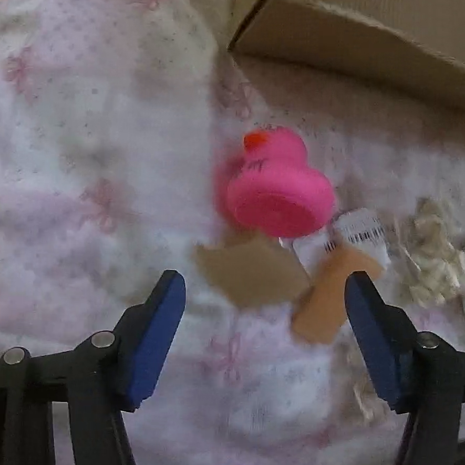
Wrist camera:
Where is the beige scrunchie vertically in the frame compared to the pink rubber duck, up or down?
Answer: down
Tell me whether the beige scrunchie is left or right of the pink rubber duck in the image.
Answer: right
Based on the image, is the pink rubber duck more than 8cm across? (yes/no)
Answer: no
